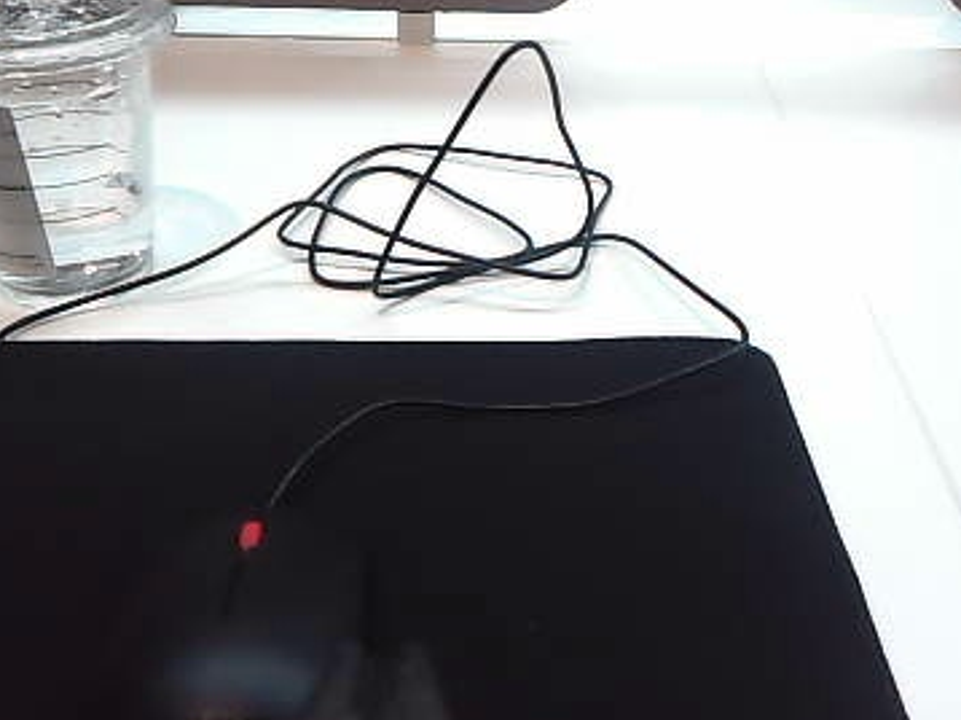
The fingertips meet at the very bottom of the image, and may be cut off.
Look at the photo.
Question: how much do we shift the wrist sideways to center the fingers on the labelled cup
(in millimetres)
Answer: left 156 mm

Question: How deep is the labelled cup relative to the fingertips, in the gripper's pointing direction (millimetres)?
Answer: 311 mm

